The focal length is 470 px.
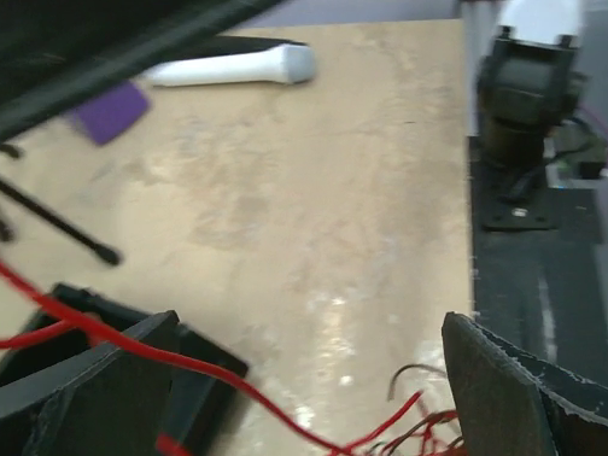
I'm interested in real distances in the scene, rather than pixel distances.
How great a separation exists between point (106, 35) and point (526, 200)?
456 millimetres

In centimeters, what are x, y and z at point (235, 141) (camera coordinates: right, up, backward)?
(-8.3, 10.6, -59.3)

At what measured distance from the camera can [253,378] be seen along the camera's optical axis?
41.8 cm

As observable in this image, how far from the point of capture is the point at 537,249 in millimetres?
428

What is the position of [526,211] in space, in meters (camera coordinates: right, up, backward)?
(0.219, 0.016, -0.449)

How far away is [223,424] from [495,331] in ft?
0.813

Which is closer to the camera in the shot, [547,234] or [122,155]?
[547,234]

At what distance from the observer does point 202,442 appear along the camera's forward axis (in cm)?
36.6

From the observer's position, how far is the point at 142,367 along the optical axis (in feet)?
0.395

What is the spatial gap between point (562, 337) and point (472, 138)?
24.5cm

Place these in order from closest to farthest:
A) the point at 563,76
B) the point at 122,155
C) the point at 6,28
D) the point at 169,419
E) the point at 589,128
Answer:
1. the point at 6,28
2. the point at 563,76
3. the point at 169,419
4. the point at 589,128
5. the point at 122,155

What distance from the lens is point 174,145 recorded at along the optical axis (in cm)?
61.0

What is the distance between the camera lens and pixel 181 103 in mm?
656

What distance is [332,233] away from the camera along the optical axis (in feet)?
1.606

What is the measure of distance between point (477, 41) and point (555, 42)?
10.89 inches

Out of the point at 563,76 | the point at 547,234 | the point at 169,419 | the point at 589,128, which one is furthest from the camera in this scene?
the point at 589,128

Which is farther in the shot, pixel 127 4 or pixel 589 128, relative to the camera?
pixel 589 128

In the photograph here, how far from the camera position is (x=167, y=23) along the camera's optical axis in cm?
7.7

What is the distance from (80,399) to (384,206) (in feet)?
1.409

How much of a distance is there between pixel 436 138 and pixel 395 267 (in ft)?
0.580

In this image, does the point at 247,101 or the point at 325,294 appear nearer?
the point at 325,294

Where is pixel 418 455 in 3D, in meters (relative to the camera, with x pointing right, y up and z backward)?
(0.090, -0.179, -0.357)

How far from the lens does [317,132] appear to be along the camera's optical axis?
578 millimetres
